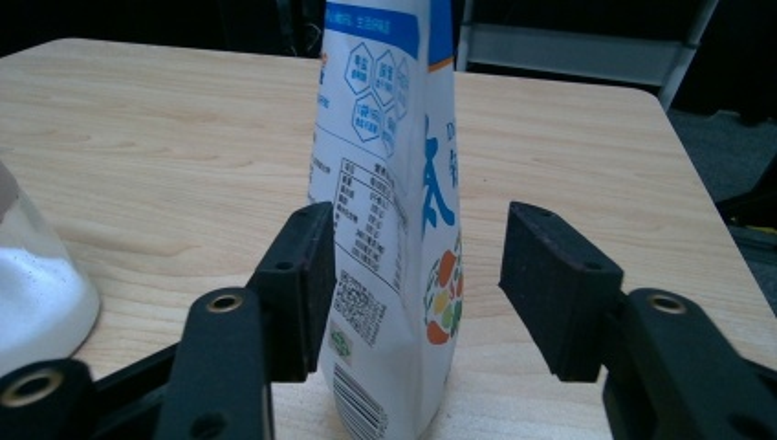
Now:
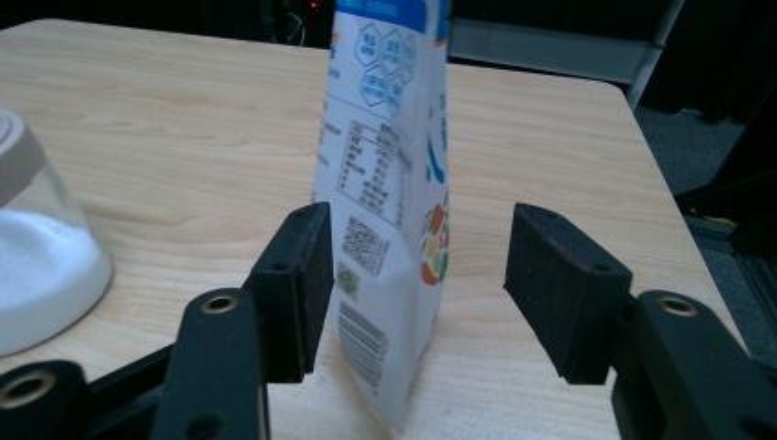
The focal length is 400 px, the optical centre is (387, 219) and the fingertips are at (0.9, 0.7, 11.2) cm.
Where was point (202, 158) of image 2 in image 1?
[205, 181]
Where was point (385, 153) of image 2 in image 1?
[380, 199]
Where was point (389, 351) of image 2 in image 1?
[389, 427]
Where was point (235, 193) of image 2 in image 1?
[235, 219]
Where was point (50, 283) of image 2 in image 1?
[25, 328]
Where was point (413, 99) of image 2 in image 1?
[408, 138]
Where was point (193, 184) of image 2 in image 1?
[193, 209]
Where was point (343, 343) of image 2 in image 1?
[339, 408]
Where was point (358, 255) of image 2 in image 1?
[351, 316]
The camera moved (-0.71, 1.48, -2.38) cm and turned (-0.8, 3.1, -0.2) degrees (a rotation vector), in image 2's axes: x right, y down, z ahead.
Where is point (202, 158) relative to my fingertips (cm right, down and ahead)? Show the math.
Match in image 1: (205, 181)
Lens distortion: small
Without the rotation = (205, 181) rotated by (0.8, -3.1, 0.2) degrees = (178, 174)
Parallax in x = 178 - 202 = -24 px
Pixels from centre = 178 - 387 = -209 px
Depth = (focal length * move right - pixels from centre * move ahead) / parallax = (400 * (-0.71) - (-209) * (-2.38)) / (-24) = (-284 - 497.42) / (-24) = -781.42 / (-24) = 32.6 cm
Right of the camera ≈ -15.2 cm
Down from the camera ≈ -5.0 cm
From the fingertips = (right, down, depth) - fingertips = (-15.2, -5.0, 32.6) - (0.9, 0.7, 11.2) = (-16.1, -5.7, 21.4) cm
Would closing now pinch that exact spot? no
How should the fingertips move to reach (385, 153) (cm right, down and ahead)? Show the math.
Match in image 1: (380, 199)
Lens distortion: small
Without the rotation = (380, 199) rotated by (0.8, -3.1, 0.2) degrees = (358, 193)
Parallax in y = 193 - 153 = 40 px
Pixels from centre = 193 - 219 = -26 px
Depth = (focal length * move down - pixels from centre * move ahead) / parallax = (400 * 1.48 - (-26) * (-2.38)) / 40 = (592 - 61.88) / 40 = 530.12 / 40 = 13.3 cm
Right of the camera = (x - centre x) * depth / focal length = (385 - 387) * 13.3 / 400 = -0.1 cm
Down from the camera = (y - centre y) * depth / focal length = (153 - 219) * 13.3 / 400 = -2.2 cm
From the fingertips = (right, down, depth) - fingertips = (-0.1, -2.2, 13.3) - (0.9, 0.7, 11.2) = (-1.0, -2.9, 2.1) cm
Would closing now pinch that exact spot? no
